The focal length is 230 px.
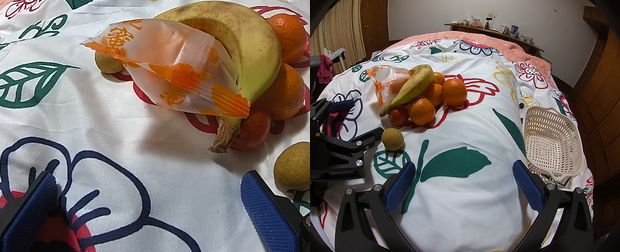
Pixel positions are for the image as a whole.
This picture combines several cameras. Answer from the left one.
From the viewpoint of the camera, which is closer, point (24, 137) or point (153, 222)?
point (153, 222)

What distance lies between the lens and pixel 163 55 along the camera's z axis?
0.340ft

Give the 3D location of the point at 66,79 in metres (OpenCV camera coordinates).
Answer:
(-0.057, -0.030, 0.138)

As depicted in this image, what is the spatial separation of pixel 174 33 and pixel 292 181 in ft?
0.314

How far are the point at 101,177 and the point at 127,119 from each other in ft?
0.128

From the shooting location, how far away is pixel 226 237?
0.090 m

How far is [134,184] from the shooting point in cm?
10.4

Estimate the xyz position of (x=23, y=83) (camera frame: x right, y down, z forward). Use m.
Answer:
(-0.087, -0.027, 0.132)

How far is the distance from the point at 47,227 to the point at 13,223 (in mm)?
28

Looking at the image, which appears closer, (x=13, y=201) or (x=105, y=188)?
(x=13, y=201)

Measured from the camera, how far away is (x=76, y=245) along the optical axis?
88 millimetres

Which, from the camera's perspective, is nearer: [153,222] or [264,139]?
[153,222]

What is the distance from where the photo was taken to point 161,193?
10.2 cm

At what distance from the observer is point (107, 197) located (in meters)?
0.099

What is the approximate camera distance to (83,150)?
0.112 meters

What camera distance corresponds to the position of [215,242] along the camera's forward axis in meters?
0.089

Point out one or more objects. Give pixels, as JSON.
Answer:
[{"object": "small tan fruit", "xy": [107, 62]}]

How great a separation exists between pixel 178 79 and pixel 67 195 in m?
0.076
